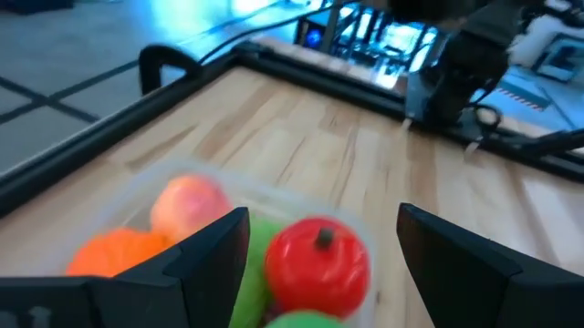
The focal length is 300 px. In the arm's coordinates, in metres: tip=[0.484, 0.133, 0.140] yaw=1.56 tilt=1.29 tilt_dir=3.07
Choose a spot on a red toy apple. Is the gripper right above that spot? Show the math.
Red toy apple: at (318, 264)
Going straight down, the gripper lands at: (292, 295)
Error right in the image: about 0.010 m
Error up in the image: about 0.010 m
Image right, in the arm's axes = (cos(yaw), sin(yaw)) = (cos(1.56), sin(1.56)) = (0.011, 1.000)
Image up, in the arm's axes = (-sin(yaw), cos(yaw)) = (-1.000, 0.011)
Move = error right * image right + error up * image up = 0.010 * (0.011, 1.000) + 0.010 * (-1.000, 0.011) = (-0.010, 0.010) m
New position = tip + move = (0.484, 0.133) + (-0.010, 0.010) = (0.474, 0.143) m
Distance to move = sqrt((-0.010)^2 + 0.010^2) = 0.014 m
Lined up (within 0.02 m)? 0.014 < 0.02, so yes
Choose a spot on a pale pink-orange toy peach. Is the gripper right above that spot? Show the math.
Pale pink-orange toy peach: at (187, 205)
Going straight down, the gripper lands at: (292, 295)
Error right in the image: about -0.066 m
Error up in the image: about 0.053 m
Image right, in the arm's axes = (cos(yaw), sin(yaw)) = (cos(1.56), sin(1.56)) = (0.011, 1.000)
Image up, in the arm's axes = (-sin(yaw), cos(yaw)) = (-1.000, 0.011)
Move = error right * image right + error up * image up = -0.066 * (0.011, 1.000) + 0.053 * (-1.000, 0.011) = (-0.054, -0.065) m
New position = tip + move = (0.484, 0.133) + (-0.054, -0.065) = (0.430, 0.068) m
Distance to move = sqrt((-0.054)^2 + (-0.065)^2) = 0.085 m
Lined up (within 0.02 m)? 0.085 >= 0.02, so no
